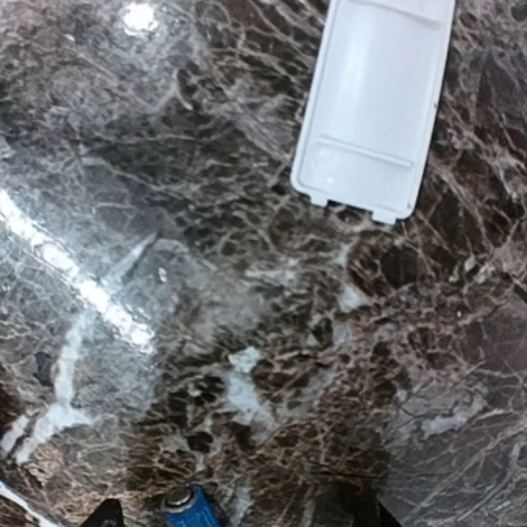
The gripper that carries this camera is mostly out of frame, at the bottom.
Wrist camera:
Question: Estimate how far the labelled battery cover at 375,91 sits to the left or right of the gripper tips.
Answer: right by 2.5 centimeters

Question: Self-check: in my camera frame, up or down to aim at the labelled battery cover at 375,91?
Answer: up

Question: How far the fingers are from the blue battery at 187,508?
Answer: 1.3 centimeters

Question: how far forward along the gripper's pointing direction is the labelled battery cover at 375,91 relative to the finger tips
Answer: 2.2 centimeters

